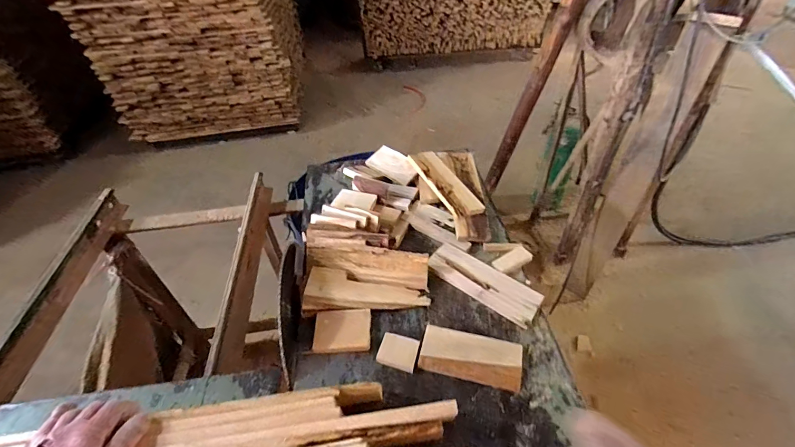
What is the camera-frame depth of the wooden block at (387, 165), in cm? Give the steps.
Edge pixels: (373, 153), (414, 178)
Physical size across the line of sight ≈ 11.5 cm
Size in pixels = √((414 - 373)² + (178 - 153)²) = 48 px
Focal length ≈ 380 px
Depth = focal length × physical size / size in pixels = 380 × 11.5 / 48 = 91.0 cm
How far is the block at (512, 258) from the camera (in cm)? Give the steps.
Edge pixels: (498, 270), (529, 251)
Physical size across the line of sight ≈ 6.8 cm
Size in pixels = √((529 - 498)² + (270 - 251)²) = 36 px
Depth = focal length × physical size / size in pixels = 380 × 6.8 / 36 = 71.8 cm
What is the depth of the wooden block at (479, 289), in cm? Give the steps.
Edge pixels: (433, 253), (536, 313)
Physical size across the line of sight ≈ 21.2 cm
Size in pixels = √((536 - 433)² + (313 - 253)²) = 119 px
Depth = focal length × physical size / size in pixels = 380 × 21.2 / 119 = 67.7 cm
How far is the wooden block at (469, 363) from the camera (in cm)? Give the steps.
Edge pixels: (420, 346), (522, 369)
Physical size across the line of sight ≈ 15.9 cm
Size in pixels = √((522 - 420)² + (369 - 346)²) = 105 px
Depth = focal length × physical size / size in pixels = 380 × 15.9 / 105 = 57.5 cm
